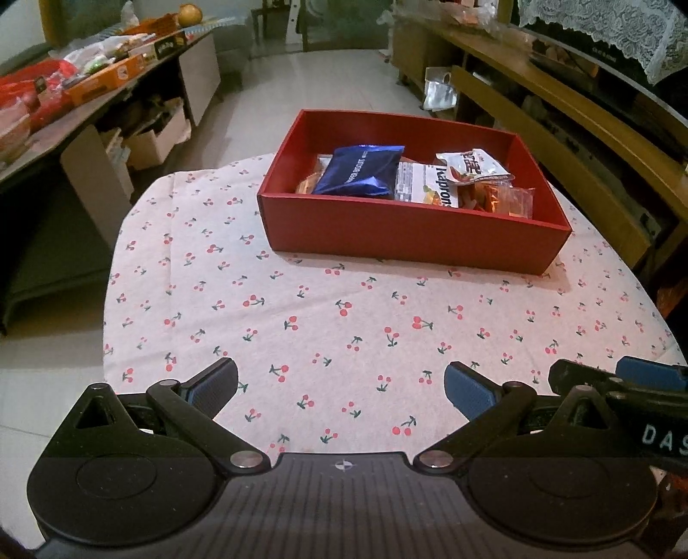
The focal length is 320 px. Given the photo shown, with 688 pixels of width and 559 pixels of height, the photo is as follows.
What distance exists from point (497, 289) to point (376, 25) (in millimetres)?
2698

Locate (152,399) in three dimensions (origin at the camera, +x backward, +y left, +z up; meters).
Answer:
(-0.079, 0.057, -0.032)

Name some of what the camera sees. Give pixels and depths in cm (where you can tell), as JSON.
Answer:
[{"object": "dark side table", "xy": [99, 102], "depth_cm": 37.2}, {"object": "lace cloth", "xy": [602, 34]}, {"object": "pale tiled floor", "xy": [336, 81], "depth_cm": 143.7}]

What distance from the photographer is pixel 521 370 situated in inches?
9.23

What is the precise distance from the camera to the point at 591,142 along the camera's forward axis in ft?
1.276

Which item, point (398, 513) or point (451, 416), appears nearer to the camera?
point (398, 513)

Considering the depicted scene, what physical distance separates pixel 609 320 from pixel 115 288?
1.712ft

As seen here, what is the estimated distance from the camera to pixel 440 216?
0.815 ft

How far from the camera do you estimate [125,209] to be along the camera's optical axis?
47.6 centimetres

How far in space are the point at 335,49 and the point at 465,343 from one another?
266.3cm

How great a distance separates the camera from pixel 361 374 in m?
0.235

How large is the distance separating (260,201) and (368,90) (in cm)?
142.6

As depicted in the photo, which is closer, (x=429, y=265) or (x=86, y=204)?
(x=429, y=265)

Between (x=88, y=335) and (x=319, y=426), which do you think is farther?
(x=88, y=335)

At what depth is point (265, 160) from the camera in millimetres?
400

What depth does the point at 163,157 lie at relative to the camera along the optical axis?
70.4 cm

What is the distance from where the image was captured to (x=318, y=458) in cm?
6.1

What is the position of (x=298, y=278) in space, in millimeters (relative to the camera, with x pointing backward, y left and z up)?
(-286, 41, 10)
